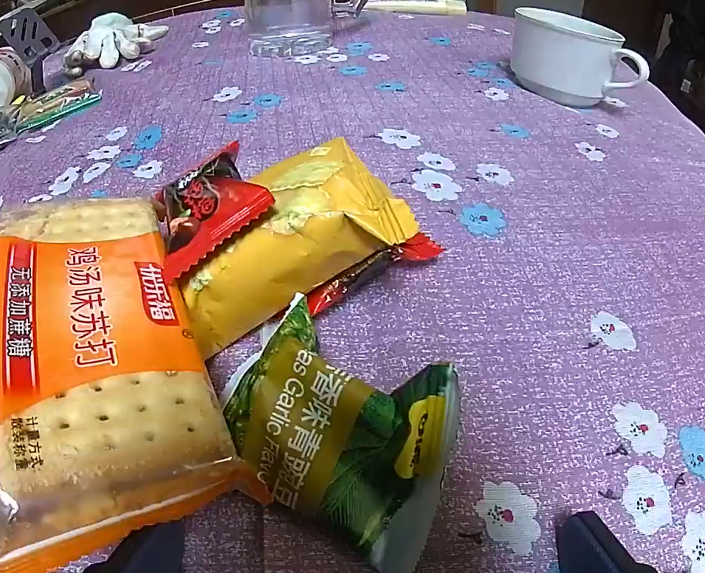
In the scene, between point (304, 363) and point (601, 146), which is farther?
point (601, 146)

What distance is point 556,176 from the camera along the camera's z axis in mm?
218

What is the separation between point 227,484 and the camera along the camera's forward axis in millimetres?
94

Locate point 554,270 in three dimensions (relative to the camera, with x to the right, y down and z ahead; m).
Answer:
(0.079, -0.009, 0.168)

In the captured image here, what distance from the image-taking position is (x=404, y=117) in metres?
0.26

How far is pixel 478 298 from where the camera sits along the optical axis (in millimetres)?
157

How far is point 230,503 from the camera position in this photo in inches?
4.22

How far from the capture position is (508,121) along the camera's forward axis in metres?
0.27

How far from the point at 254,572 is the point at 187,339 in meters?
0.06

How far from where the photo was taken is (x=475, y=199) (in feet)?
0.66

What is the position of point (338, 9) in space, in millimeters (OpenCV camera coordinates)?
(-16, -273, 382)

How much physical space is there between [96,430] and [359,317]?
92 mm

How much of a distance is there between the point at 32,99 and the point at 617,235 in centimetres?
56.2

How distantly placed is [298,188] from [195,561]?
108 millimetres

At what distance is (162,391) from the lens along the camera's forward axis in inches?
3.75

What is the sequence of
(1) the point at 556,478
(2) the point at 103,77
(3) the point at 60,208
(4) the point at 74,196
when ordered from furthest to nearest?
(2) the point at 103,77 > (4) the point at 74,196 > (3) the point at 60,208 > (1) the point at 556,478

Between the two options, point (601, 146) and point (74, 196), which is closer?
point (74, 196)

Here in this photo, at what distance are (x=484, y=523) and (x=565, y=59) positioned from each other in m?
0.31

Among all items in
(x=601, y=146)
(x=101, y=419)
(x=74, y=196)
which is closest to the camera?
(x=101, y=419)

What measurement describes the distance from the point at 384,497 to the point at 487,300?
84 mm

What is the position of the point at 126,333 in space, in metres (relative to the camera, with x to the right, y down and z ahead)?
(-0.056, 0.009, 0.103)

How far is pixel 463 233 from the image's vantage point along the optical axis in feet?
0.60

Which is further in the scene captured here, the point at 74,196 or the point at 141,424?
the point at 74,196
